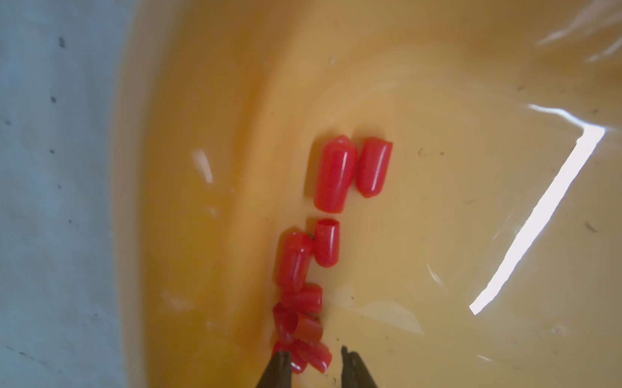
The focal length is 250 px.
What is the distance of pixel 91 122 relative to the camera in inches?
4.08

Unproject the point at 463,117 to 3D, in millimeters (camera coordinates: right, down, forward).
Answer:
(46, -21, 79)

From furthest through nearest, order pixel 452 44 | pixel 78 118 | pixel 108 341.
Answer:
pixel 108 341 > pixel 78 118 > pixel 452 44

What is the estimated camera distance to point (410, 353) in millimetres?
103

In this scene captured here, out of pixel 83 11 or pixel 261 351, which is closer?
pixel 83 11

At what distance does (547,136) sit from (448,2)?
46mm

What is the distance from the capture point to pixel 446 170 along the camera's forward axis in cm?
8.3

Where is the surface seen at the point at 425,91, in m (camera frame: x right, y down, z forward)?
(0.035, -0.029, 0.079)

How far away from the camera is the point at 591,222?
0.258 feet

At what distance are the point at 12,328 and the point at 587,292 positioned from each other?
304mm

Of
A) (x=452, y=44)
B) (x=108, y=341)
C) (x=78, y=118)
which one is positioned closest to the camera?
(x=452, y=44)

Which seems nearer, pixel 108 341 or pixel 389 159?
pixel 389 159

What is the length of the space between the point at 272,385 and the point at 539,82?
0.111 m

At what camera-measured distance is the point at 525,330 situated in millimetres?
91

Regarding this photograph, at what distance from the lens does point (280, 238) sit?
0.323ft

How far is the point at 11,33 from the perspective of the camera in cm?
10.0

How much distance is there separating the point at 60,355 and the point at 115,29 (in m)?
0.190

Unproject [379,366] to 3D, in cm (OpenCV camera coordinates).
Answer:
(3.1, 7.4, 10.8)

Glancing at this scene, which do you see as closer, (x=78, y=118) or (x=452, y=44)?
(x=452, y=44)

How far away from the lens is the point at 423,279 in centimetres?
9.3

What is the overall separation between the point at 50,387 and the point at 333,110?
0.264 meters

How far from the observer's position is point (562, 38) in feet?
0.231

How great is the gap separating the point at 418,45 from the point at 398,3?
0.012 metres
